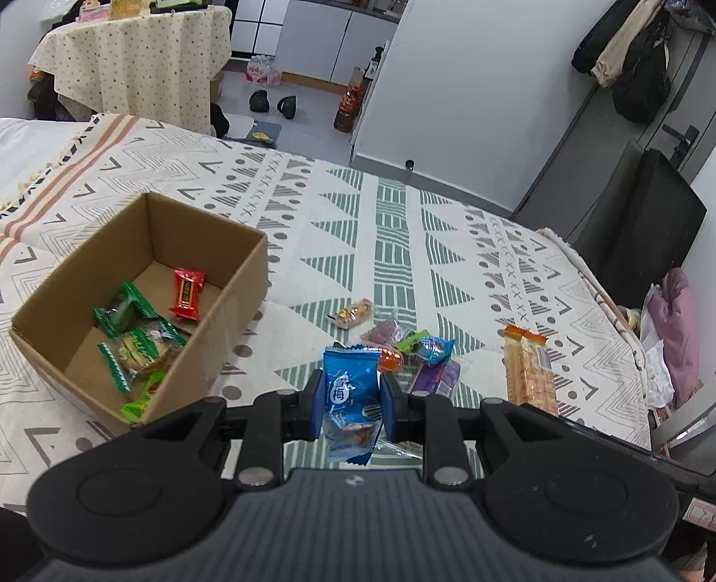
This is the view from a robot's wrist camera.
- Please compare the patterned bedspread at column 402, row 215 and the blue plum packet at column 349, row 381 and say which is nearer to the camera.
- the blue plum packet
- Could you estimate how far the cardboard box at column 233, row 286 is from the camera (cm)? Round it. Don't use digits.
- twenty-four centimetres
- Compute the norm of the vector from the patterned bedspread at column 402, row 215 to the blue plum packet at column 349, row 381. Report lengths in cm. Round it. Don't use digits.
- forty-six centimetres
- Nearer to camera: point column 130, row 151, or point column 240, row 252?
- point column 240, row 252
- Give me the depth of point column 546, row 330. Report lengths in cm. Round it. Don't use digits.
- forty-seven centimetres
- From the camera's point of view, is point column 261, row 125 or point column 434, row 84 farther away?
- point column 261, row 125
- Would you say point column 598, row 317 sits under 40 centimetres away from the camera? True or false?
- false
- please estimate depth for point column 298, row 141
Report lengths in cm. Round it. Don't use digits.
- one hundred fifty-nine centimetres
